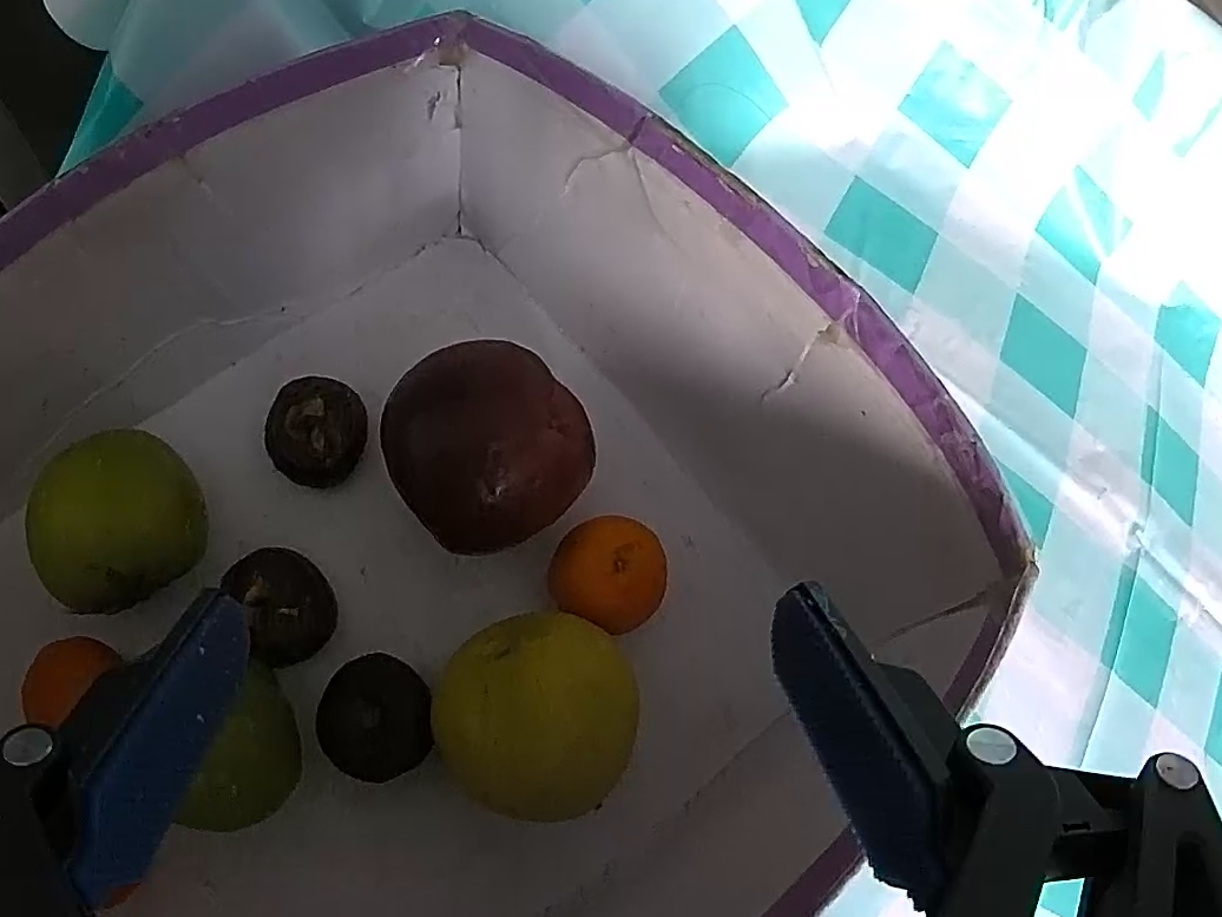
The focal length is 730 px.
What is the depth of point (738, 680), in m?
0.24
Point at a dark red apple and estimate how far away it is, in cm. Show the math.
Position in the image: (488, 443)
Endpoints: (415, 364), (553, 523)
Size in the image = √((553 - 415)² + (523 - 364)²) = 211 px
Real size ≈ 6.7 cm
Distance from the camera = focal length · real size / size in the image = 730 · 6.7 / 211 = 23.2 cm
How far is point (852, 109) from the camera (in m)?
0.36
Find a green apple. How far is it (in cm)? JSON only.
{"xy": [112, 519], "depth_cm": 20.5}
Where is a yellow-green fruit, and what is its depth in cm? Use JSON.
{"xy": [533, 714], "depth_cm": 18.7}
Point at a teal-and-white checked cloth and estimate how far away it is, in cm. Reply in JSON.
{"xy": [1038, 187], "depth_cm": 34.0}
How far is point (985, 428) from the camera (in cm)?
29.1
